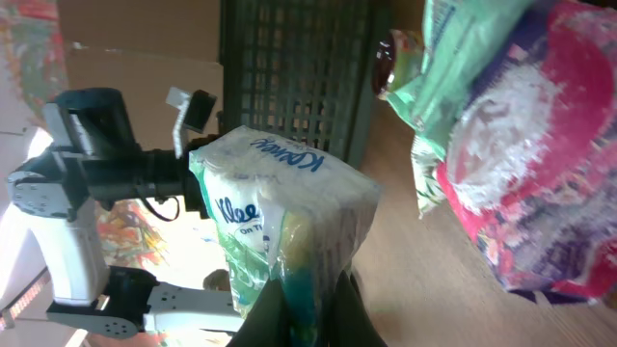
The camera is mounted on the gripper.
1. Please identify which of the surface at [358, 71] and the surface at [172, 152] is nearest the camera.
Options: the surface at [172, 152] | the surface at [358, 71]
the surface at [172, 152]
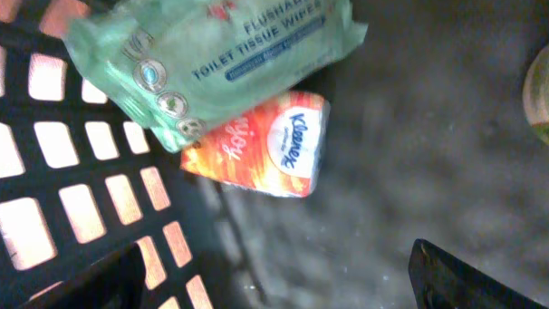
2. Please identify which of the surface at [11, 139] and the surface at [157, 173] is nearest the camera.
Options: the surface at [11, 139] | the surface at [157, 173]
the surface at [11, 139]
